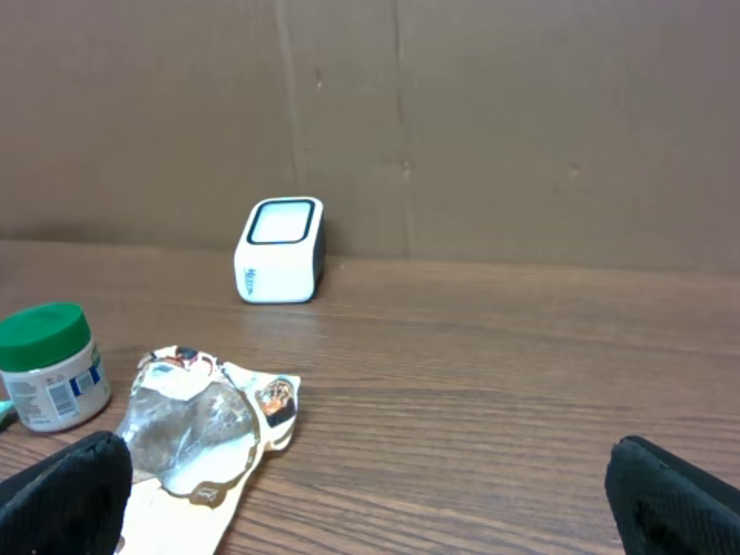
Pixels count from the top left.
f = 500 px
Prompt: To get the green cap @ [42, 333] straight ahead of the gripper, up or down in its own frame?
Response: Down

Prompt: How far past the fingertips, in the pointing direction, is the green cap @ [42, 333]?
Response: Around 246 mm

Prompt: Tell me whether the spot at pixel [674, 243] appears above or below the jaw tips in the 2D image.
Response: Above

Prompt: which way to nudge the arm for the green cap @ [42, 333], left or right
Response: Left

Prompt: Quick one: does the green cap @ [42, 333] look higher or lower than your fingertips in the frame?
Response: Higher

